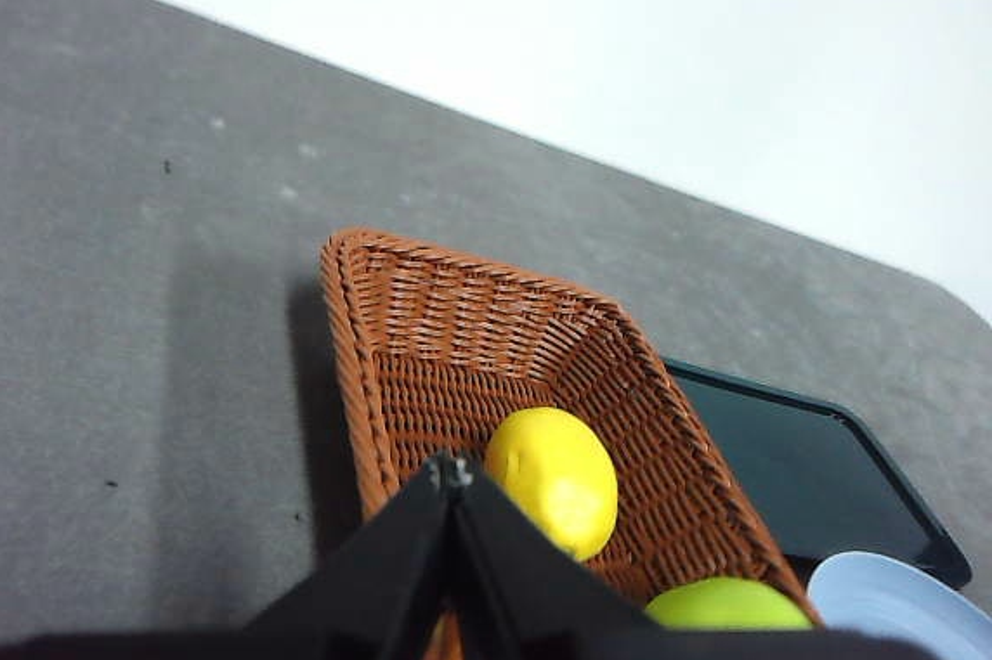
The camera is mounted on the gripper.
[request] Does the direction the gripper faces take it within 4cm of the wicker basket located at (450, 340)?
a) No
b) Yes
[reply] a
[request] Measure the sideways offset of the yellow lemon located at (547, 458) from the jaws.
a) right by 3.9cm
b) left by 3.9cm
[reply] a
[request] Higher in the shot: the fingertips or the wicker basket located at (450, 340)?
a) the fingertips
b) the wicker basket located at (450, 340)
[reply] b
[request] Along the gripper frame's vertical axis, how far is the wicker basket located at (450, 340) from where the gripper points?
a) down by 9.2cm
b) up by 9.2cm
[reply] a
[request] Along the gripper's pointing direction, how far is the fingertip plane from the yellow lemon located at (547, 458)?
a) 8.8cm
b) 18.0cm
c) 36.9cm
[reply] b
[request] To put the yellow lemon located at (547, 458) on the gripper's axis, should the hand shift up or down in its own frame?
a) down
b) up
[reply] a
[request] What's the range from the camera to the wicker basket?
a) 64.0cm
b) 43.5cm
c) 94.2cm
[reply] b
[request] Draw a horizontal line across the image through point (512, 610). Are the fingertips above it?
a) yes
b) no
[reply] a
